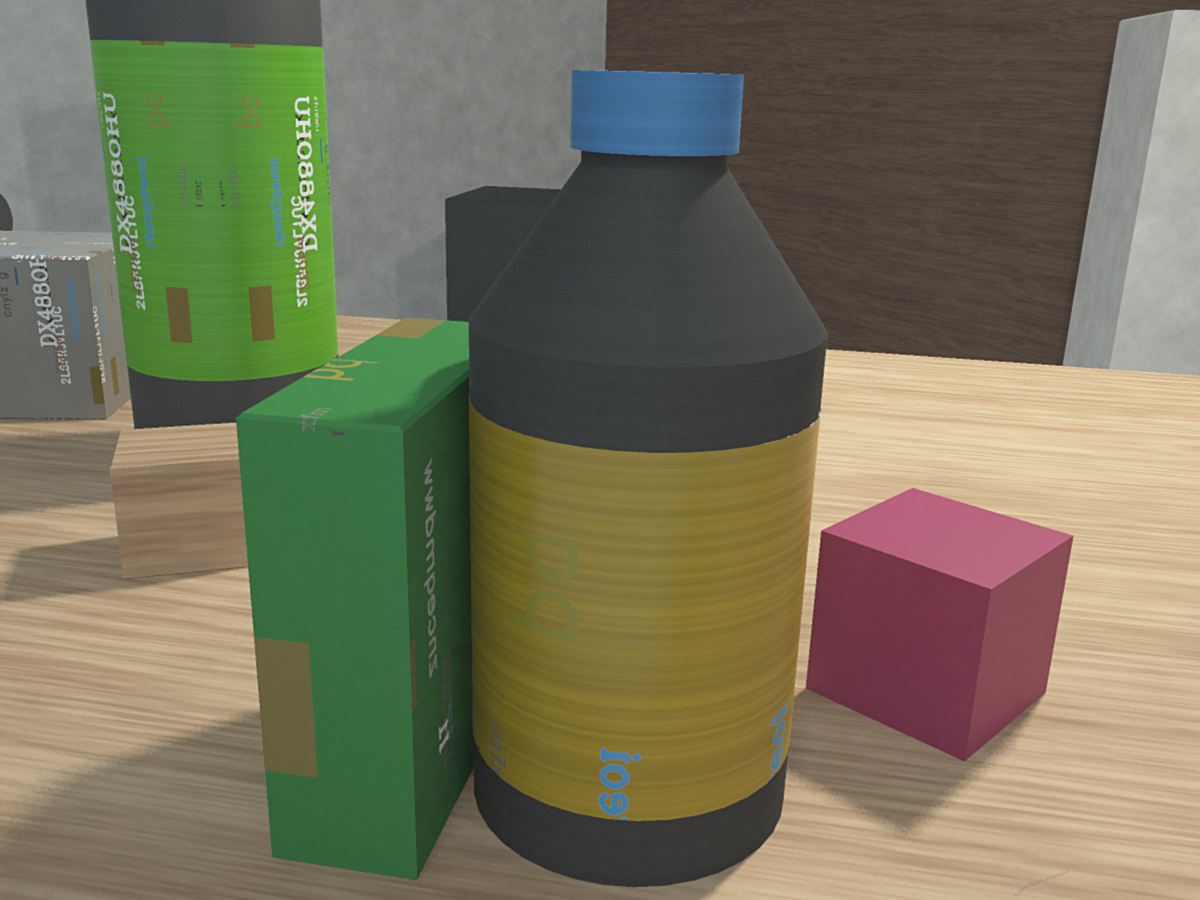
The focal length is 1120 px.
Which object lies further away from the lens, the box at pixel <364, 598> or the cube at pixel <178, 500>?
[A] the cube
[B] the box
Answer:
A
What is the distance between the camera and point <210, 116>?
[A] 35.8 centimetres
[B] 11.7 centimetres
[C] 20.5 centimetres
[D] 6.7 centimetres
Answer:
A
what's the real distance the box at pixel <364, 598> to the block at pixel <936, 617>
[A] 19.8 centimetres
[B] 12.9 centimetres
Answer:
B
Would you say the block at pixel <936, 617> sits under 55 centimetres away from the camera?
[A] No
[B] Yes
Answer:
B
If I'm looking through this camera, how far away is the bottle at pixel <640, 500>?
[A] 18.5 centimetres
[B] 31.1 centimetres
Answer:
A
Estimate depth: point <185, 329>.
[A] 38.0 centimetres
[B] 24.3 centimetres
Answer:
A
